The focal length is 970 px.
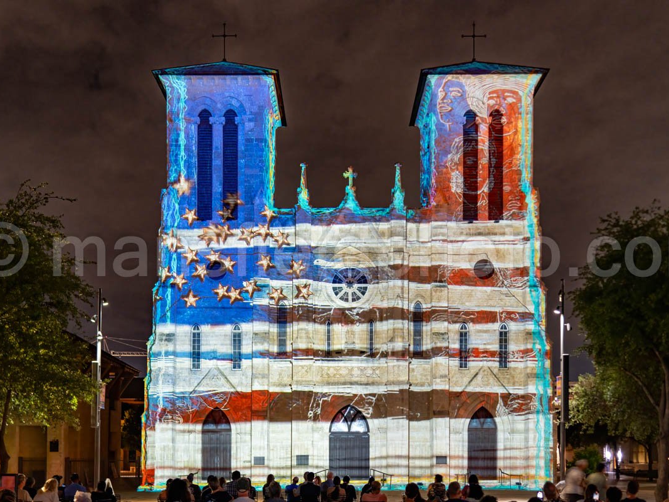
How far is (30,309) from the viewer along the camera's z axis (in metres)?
29.3

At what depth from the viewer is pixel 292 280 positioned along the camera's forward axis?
4479 centimetres

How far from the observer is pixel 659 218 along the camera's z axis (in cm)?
3202

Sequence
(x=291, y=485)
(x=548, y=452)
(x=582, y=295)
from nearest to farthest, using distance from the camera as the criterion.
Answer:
1. (x=291, y=485)
2. (x=582, y=295)
3. (x=548, y=452)

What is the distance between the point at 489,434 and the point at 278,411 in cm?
964

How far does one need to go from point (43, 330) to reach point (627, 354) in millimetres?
19458

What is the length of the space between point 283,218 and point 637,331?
19.2 metres

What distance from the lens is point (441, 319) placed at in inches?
1744

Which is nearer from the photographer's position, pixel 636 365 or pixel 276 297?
pixel 636 365

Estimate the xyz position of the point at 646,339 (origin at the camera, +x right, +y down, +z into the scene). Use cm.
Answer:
(1022, 290, 3147)

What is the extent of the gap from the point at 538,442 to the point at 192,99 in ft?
74.3

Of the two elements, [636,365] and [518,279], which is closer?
[636,365]

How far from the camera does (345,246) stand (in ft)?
148

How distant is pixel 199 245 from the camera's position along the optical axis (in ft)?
148

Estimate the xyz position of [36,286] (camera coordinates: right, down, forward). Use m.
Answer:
(-8.91, 1.06, 29.07)

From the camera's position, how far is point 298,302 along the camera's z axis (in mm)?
44626

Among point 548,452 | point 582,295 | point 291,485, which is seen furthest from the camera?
point 548,452

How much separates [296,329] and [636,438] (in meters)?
16.4

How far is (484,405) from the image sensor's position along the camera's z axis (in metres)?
43.9

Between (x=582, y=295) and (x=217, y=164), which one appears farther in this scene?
(x=217, y=164)

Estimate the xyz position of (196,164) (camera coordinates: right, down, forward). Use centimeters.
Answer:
(-654, -412, 4592)

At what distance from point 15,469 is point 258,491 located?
12576 millimetres

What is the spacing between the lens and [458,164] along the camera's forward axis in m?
45.5
